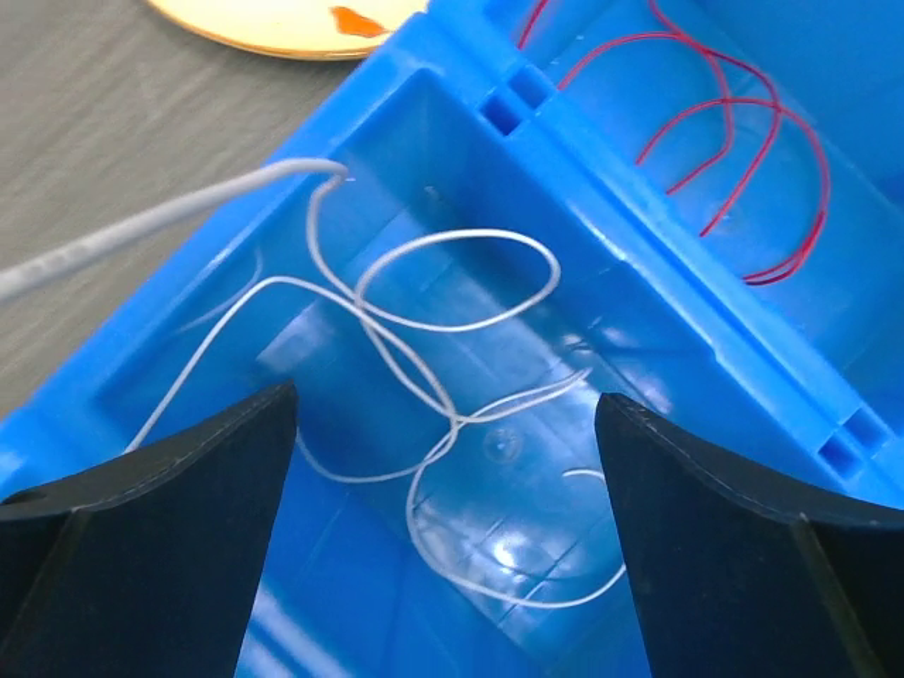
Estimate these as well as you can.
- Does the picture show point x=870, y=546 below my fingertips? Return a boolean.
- True.
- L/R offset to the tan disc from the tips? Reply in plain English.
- Should be 6.9 centimetres to the left.
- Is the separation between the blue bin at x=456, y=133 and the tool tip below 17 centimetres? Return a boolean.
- True
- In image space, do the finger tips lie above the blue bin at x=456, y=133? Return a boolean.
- False.
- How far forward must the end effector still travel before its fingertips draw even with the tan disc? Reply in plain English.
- I'd say 17.6 centimetres.
